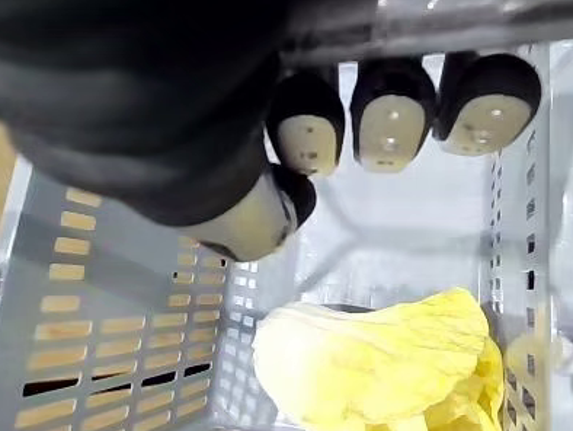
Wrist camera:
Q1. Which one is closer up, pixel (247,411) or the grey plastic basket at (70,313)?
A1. The grey plastic basket at (70,313) is closer to the camera.

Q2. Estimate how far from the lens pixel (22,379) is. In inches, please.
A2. I'd say 9.0 in.

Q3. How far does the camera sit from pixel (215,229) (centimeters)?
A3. 8.6 cm from the camera.

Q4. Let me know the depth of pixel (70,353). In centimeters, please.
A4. I'd estimate 25.5 cm.

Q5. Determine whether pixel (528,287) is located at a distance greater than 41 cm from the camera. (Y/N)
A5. N

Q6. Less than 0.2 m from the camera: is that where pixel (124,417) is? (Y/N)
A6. N

